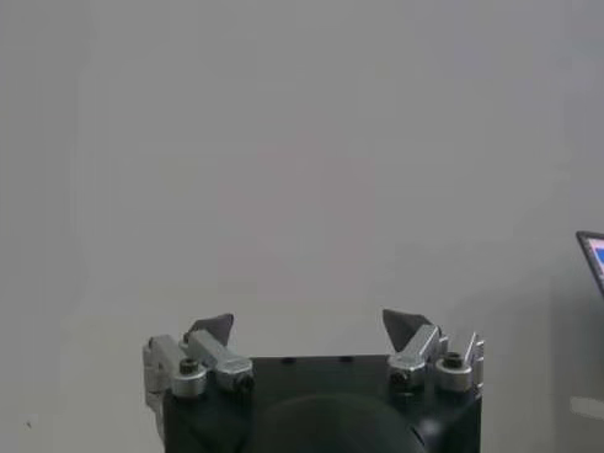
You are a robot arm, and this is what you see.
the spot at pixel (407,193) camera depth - 0.643 metres
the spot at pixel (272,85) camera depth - 0.621 metres
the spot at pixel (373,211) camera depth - 0.630 metres
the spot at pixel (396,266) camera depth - 0.628 metres
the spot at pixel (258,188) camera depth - 0.604 metres
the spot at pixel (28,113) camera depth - 0.551 metres
